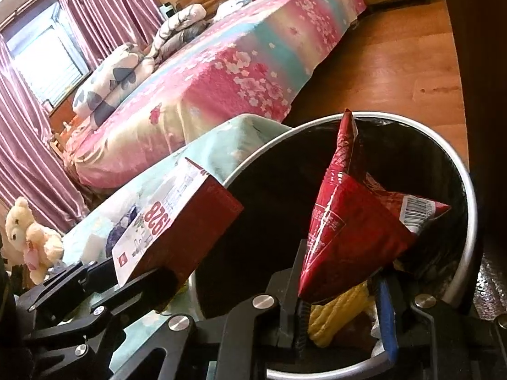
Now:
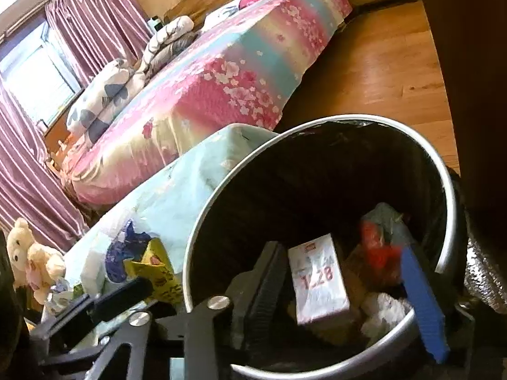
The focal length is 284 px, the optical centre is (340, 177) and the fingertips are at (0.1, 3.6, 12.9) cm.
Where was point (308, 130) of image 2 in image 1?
[325, 125]
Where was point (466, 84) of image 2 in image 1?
[480, 87]
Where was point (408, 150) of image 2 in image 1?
[428, 152]
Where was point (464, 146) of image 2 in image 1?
[476, 150]
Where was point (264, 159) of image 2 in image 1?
[279, 151]
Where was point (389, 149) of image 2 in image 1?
[410, 149]
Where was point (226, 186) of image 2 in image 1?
[238, 177]
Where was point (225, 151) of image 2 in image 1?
[236, 141]
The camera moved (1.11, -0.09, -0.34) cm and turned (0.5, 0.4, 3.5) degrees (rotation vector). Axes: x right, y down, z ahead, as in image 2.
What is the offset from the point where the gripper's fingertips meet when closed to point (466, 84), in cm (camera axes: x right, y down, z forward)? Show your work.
In image 1: (480, 87)
Lens distortion: too large to triangulate
Estimated depth ≈ 25.0 cm
Right of the camera ≈ 12.4 cm
Down from the camera ≈ -9.2 cm
Offset = (right, down, depth) - fingertips = (12.4, -9.2, 25.0) - (0.1, 3.6, 12.9) = (12.3, -12.8, 12.1) cm
Between the fingers? no
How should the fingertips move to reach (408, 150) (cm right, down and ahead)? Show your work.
In image 1: (428, 152)
Lens distortion: too large to triangulate
Estimated depth ≈ 17.7 cm
Right of the camera = (x - centre x) * depth / focal length = (408 - 340) * 17.7 / 284 = 4.2 cm
Down from the camera = (y - centre y) * depth / focal length = (150 - 177) * 17.7 / 284 = -1.7 cm
Offset = (right, down, depth) - fingertips = (4.2, -1.7, 17.7) - (0.1, 3.6, 12.9) = (4.1, -5.3, 4.8) cm
Between the fingers? no
